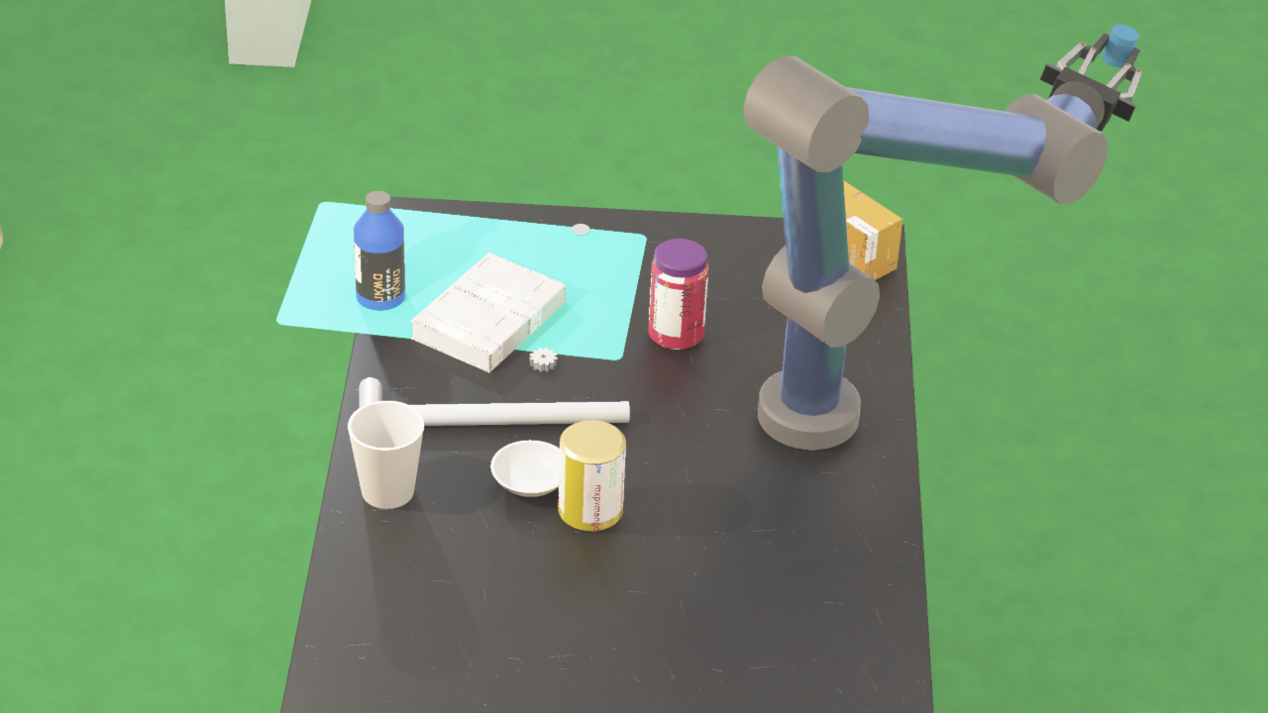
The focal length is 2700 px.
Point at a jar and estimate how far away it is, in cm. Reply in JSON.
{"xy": [678, 294], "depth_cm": 326.6}
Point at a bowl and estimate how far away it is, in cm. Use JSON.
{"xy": [527, 467], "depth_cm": 314.0}
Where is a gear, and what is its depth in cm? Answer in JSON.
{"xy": [543, 359], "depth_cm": 328.5}
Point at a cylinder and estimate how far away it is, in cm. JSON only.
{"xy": [1119, 45], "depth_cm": 327.0}
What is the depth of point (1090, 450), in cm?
437.0
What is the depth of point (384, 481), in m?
3.048
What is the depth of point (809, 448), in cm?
318.2
